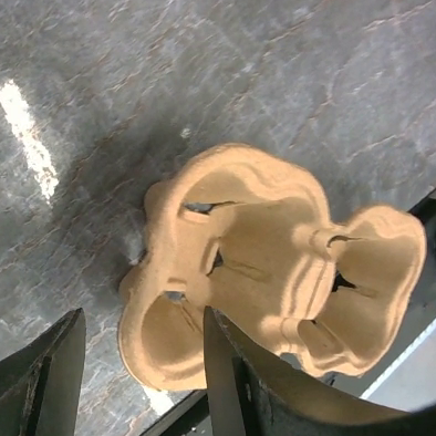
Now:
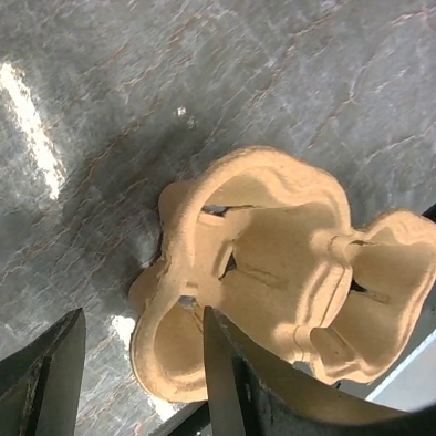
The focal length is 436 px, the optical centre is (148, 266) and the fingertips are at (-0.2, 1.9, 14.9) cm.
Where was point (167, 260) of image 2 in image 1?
[150, 252]
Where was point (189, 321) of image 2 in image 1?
[177, 315]
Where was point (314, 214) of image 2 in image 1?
[294, 209]
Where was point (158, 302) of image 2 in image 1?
[144, 293]
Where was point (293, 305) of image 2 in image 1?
[278, 298]
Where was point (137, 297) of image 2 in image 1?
[127, 292]
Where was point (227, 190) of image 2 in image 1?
[207, 187]
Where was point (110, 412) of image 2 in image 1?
[104, 406]
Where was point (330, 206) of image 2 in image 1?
[308, 200]
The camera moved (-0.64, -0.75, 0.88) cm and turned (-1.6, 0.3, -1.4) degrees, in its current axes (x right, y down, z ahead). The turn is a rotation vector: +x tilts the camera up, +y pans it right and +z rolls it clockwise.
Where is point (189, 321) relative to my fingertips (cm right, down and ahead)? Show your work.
In image 1: (177, 315)
Lens distortion: small
With the camera's turn undone = (177, 315) rotated by (1.6, -0.3, 1.4) degrees = (174, 303)
Parallax in y = 303 - 321 = -18 px
Pixels from centre = 303 - 266 = 37 px
Depth = (focal length × move down - pixels from centre × move ahead) / parallax = (436 × (-0.75) - 37 × 0.88) / (-18) = (-327 - 32.56) / (-18) = -359.56 / (-18) = 20.0 cm
Right of the camera = (x - centre x) × depth / focal length = (189 - 148) × 20.0 / 436 = 1.9 cm
Down from the camera = (y - centre y) × depth / focal length = (321 - 266) × 20.0 / 436 = 2.5 cm
Offset = (right, down, depth) - fingertips = (1.9, 2.5, 20.0) - (-0.2, 1.9, 14.9) = (2.1, 0.6, 5.1) cm
If I closed now, would that point be between the fingertips? no
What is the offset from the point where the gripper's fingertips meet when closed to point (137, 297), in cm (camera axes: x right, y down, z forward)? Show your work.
In image 1: (127, 292)
Lens distortion: small
With the camera's turn undone = (127, 292) rotated by (1.6, -0.3, 1.4) degrees = (124, 279)
Parallax in y = 279 - 297 = -18 px
Pixels from centre = 279 - 266 = 13 px
Depth = (focal length × move down - pixels from centre × move ahead) / parallax = (436 × (-0.75) - 13 × 0.88) / (-18) = (-327 - 11.44) / (-18) = -338.44 / (-18) = 18.8 cm
Right of the camera = (x - centre x) × depth / focal length = (137 - 148) × 18.8 / 436 = -0.5 cm
Down from the camera = (y - centre y) × depth / focal length = (297 - 266) × 18.8 / 436 = 1.3 cm
Offset = (right, down, depth) - fingertips = (-0.5, 1.3, 18.8) - (-0.2, 1.9, 14.9) = (-0.3, -0.6, 3.9) cm
If I closed now, would that point be between the fingertips? no
